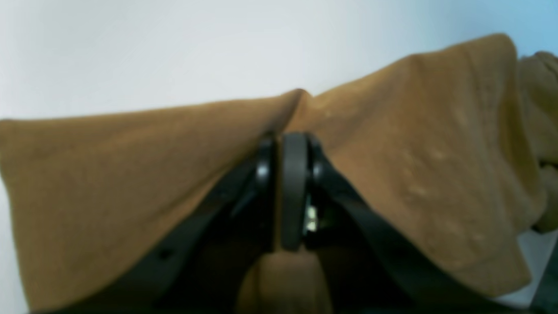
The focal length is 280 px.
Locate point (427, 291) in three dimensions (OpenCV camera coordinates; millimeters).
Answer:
(29, 26, 53)

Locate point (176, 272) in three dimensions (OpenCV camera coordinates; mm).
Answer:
(-21, 24, 57)

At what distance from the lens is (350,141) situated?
152mm

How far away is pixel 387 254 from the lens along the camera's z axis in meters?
0.063

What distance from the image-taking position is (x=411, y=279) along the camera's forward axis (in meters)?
0.056

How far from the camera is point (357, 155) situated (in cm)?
15.2

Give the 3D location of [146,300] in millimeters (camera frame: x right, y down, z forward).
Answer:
(-25, 27, 51)

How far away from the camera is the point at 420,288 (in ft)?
0.175

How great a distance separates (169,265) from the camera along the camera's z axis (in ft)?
0.195

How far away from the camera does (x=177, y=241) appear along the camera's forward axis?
6.7cm

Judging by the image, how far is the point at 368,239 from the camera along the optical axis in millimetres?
66

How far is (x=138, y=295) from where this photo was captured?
0.052 meters
